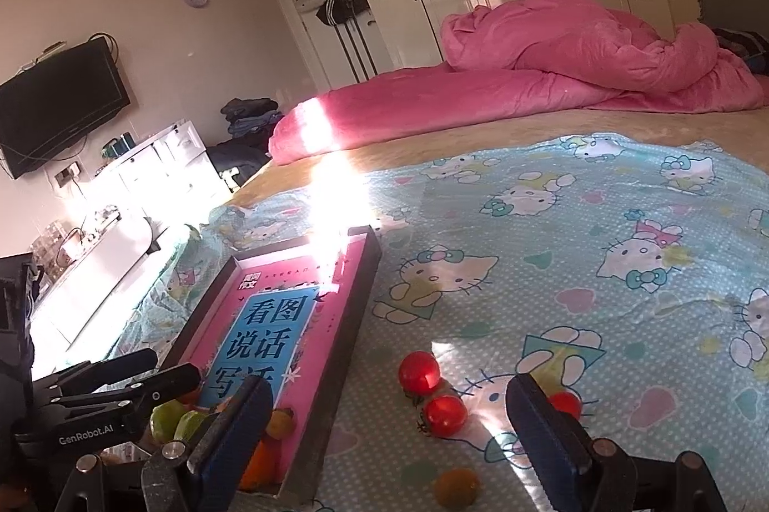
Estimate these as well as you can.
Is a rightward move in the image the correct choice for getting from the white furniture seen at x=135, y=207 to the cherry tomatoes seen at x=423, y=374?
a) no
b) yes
b) yes
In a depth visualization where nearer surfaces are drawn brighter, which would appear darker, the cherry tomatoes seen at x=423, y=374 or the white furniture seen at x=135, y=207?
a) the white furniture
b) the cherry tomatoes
a) the white furniture
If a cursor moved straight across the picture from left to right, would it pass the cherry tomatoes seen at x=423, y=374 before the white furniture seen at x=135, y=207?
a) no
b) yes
a) no
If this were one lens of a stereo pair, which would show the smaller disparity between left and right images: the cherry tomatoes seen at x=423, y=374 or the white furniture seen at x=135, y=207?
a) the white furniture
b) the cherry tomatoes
a) the white furniture
